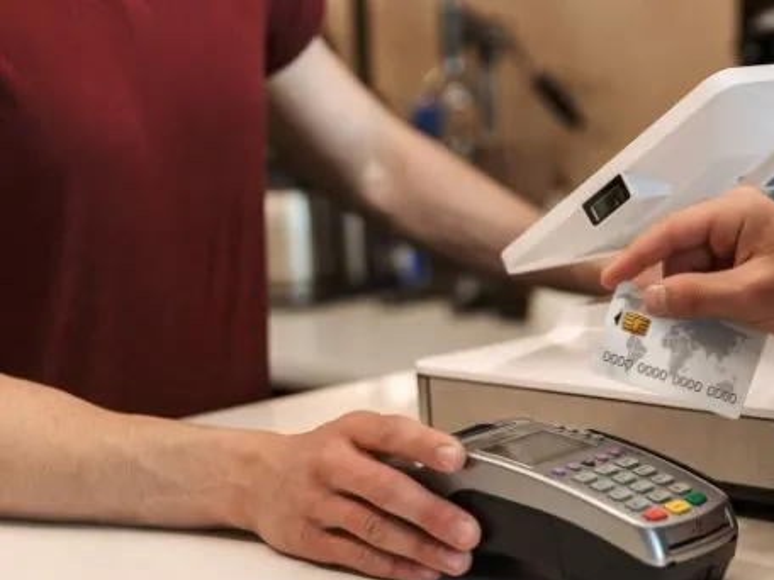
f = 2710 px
- longest dimension the credit card at (679, 355)
Give it in feet.
- 0.3 feet
- How far does the camera sit from the credit card at (679, 355)? Give it in feet.
- 5.0 feet
- Taking depth into account, what's the distance between the credit card at (679, 355) and the white tablet at (773, 143)? Give it in feet.
- 0.5 feet
- Work out how far the white tablet is from the camera's viewpoint. Give it in feet.
- 5.2 feet
